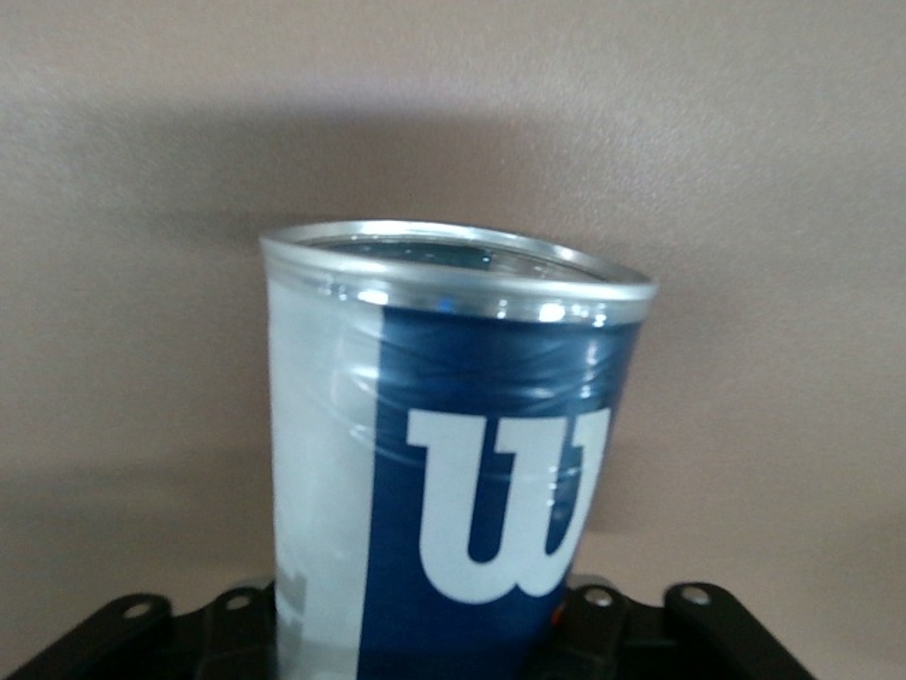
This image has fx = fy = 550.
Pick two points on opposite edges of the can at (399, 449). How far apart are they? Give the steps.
True size ≈ 6.3 cm
Opposite edges: (273, 449), (603, 449)
Size in pixels = 603 - 273 = 330 px
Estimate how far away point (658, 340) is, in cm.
15.5
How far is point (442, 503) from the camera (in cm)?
9.0
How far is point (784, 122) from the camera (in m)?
0.137
